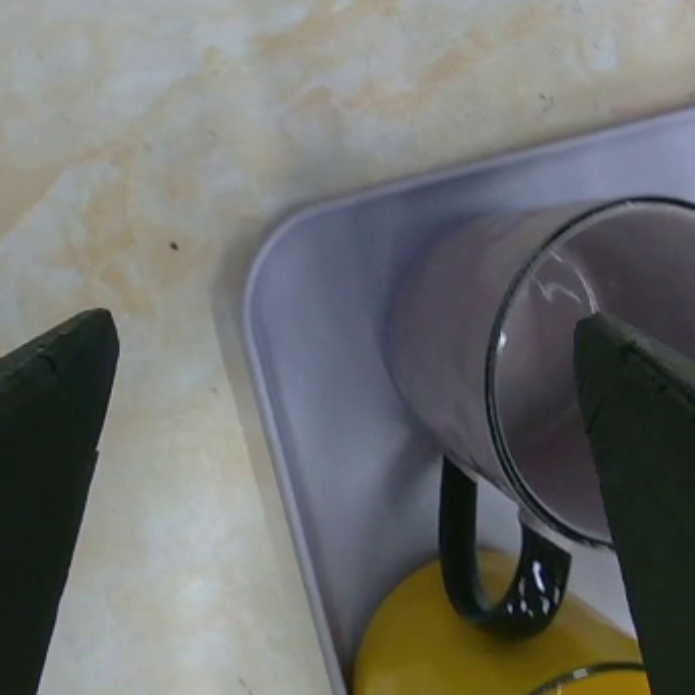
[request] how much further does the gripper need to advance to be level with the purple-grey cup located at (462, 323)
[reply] 0.032 meters
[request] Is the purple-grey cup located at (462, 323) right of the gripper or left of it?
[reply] right
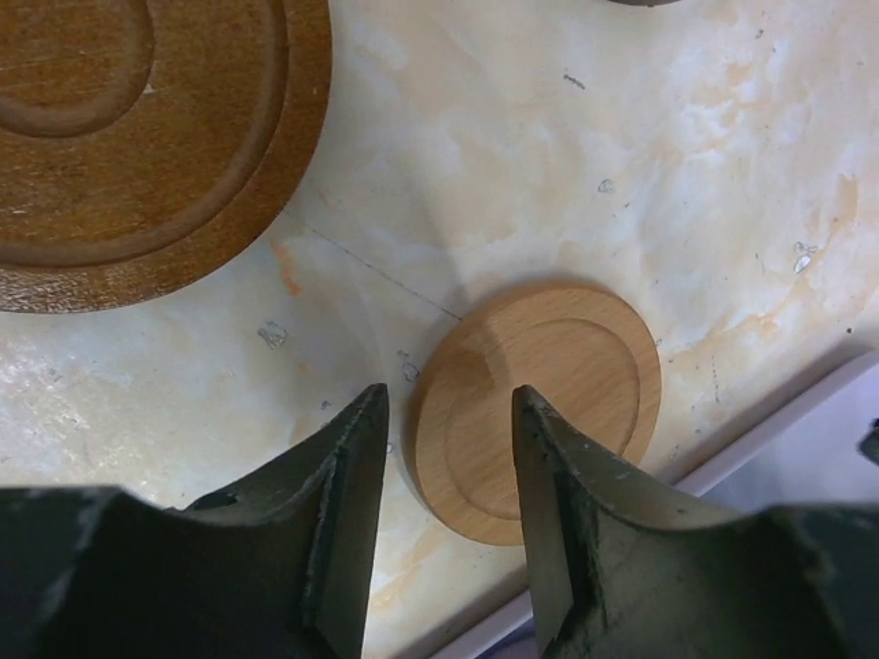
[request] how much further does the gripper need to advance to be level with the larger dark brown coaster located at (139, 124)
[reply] 0.018 meters
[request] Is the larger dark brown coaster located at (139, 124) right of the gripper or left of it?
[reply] left
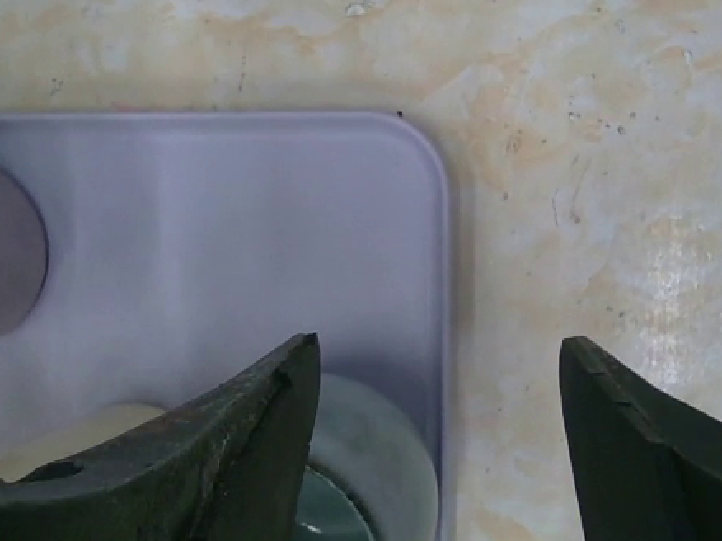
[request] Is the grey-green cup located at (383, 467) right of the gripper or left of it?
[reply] left
